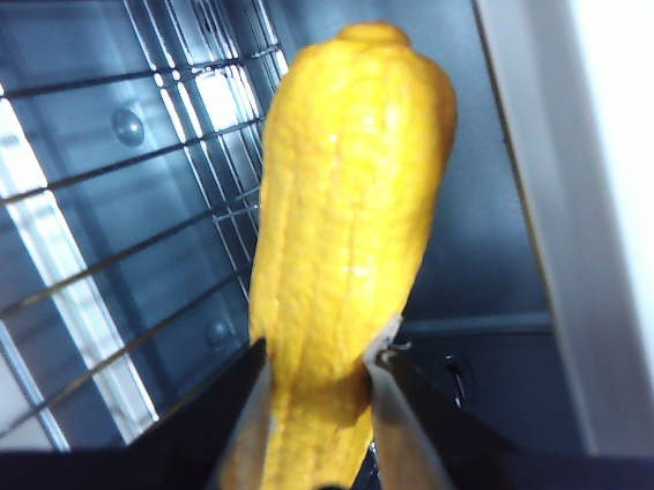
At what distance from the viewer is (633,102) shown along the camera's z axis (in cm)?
8.3

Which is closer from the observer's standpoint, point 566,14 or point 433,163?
point 566,14

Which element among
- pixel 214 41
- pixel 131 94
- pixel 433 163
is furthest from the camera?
pixel 214 41

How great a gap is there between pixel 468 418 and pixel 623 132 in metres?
0.05

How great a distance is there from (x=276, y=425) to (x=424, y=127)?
76 mm

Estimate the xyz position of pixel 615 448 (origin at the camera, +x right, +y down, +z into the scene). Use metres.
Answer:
(0.060, 0.043, 0.109)

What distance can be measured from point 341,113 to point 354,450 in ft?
0.26

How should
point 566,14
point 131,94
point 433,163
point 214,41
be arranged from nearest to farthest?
point 566,14, point 433,163, point 131,94, point 214,41

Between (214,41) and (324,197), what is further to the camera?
(214,41)

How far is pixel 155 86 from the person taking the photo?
0.834 ft

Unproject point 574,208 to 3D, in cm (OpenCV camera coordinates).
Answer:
(4.4, -0.6, 9.4)

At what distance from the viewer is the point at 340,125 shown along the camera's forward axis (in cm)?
9.9

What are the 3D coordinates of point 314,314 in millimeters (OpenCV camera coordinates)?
(-3, 15, 113)

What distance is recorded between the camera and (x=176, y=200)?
0.838 feet

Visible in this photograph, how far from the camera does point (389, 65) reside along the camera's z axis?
97 millimetres

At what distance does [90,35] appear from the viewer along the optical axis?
0.23 metres

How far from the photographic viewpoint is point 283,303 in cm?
11.6

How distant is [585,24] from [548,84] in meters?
0.01

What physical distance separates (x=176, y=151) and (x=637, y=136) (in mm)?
217

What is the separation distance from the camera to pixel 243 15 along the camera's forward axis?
0.925 ft

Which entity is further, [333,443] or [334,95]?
[333,443]

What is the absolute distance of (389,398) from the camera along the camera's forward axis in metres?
0.10

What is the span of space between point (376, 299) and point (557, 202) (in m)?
0.04
